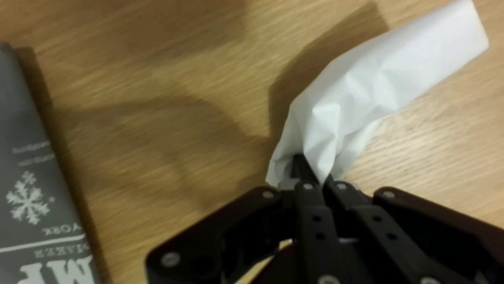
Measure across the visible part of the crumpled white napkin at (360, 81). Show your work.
True span ≈ 3.6 cm
Opposite edges: (338, 56), (389, 114)
Span in the image = √((389 - 338)² + (114 - 56)²) = 77 px
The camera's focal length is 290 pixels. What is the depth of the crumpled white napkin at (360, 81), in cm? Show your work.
Depth = focal length · true span / span in the image = 290 · 3.6 / 77 = 13.6 cm
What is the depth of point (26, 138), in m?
0.148
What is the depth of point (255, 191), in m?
0.121
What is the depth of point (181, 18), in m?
0.155
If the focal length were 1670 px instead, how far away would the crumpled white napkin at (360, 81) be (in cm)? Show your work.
Depth = focal length · true span / span in the image = 1670 · 3.6 / 77 = 78.1 cm
